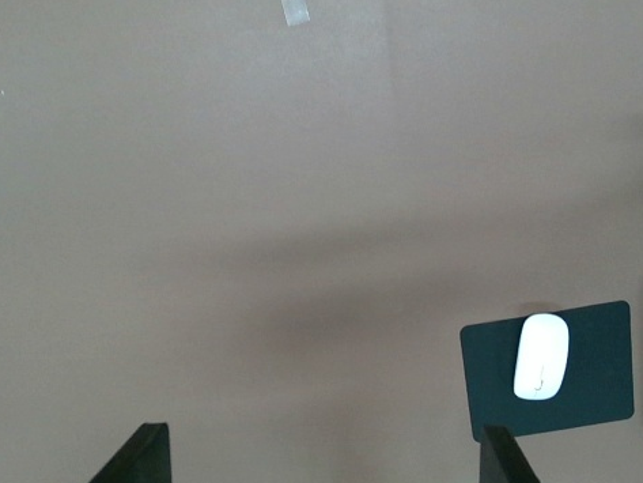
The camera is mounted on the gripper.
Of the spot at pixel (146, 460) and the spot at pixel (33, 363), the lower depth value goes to the spot at pixel (146, 460).
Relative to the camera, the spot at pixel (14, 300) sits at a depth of 64.9 cm.
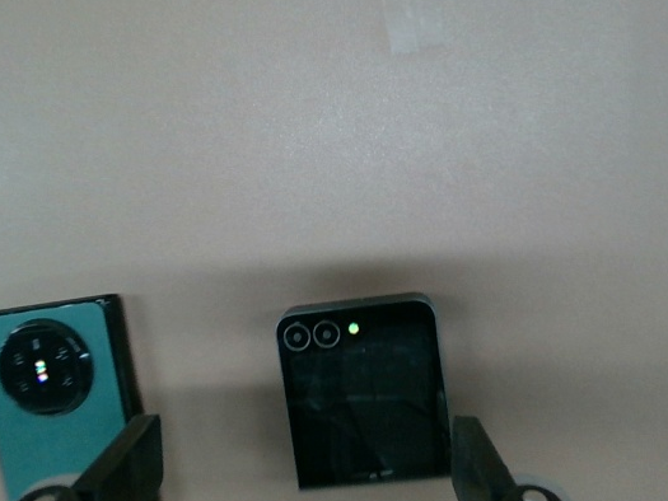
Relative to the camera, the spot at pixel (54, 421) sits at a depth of 23.7 cm.
